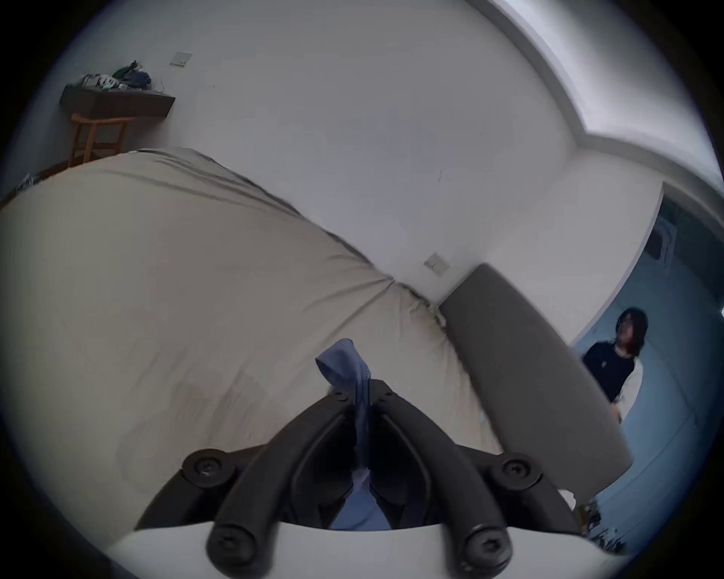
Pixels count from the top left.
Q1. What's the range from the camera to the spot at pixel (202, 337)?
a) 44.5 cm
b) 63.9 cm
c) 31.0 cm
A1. c

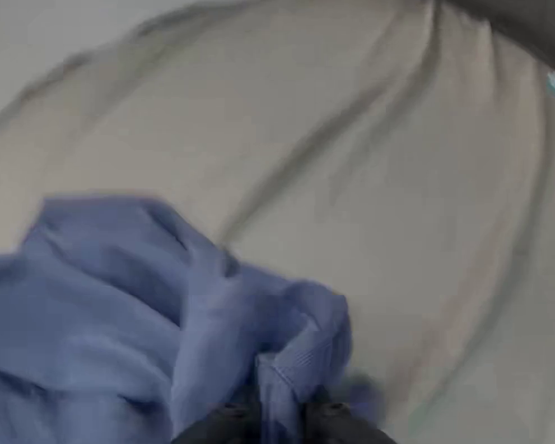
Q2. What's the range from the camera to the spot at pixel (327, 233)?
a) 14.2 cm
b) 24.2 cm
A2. b

